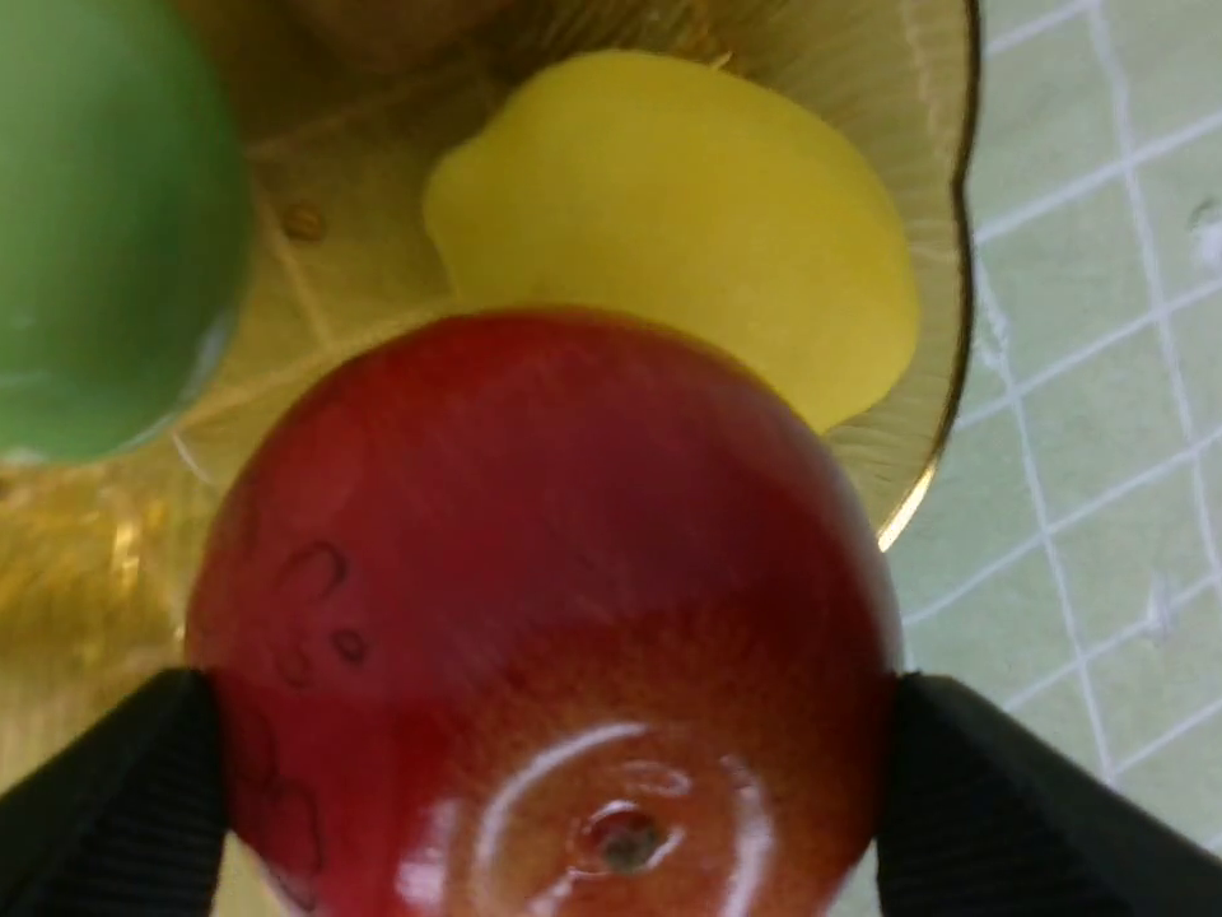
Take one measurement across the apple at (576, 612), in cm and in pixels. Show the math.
Real span ≈ 7.0 cm
Endpoints: (189, 612), (895, 612)
Apparent span = 895 - 189 = 706 px
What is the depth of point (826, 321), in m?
0.19
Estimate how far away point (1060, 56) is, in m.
0.26
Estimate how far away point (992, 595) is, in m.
0.29
